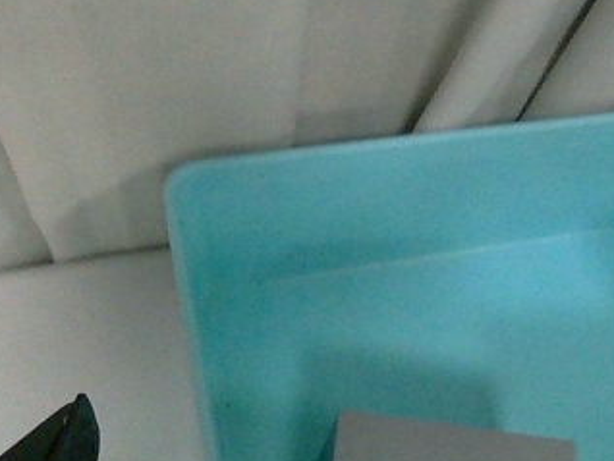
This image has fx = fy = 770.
Prompt: I want to know how far the point at (x=311, y=255) is from the camera.
Response: approximately 0.38 metres

Prompt: Check whether the point at (x=499, y=251) lies at a greater depth than the point at (x=613, y=66).
Response: yes

Prompt: I want to know how far the point at (x=603, y=203) is from the camera.
Response: approximately 0.40 metres

Prompt: Camera-to-point at (x=524, y=101) range?
Response: approximately 0.34 metres

Prompt: What is the depth value of the point at (x=93, y=209)?
Response: approximately 0.33 metres

Prompt: Compute the norm of the vector from the point at (x=356, y=114) to the point at (x=613, y=66).
Response: approximately 0.11 metres

Prompt: Measure the straight-line distance from the point at (x=93, y=209) to the point at (x=603, y=203).
Response: approximately 0.26 metres

Prompt: How far is the point at (x=311, y=255) away from the point at (x=524, y=101)?
Response: approximately 0.12 metres

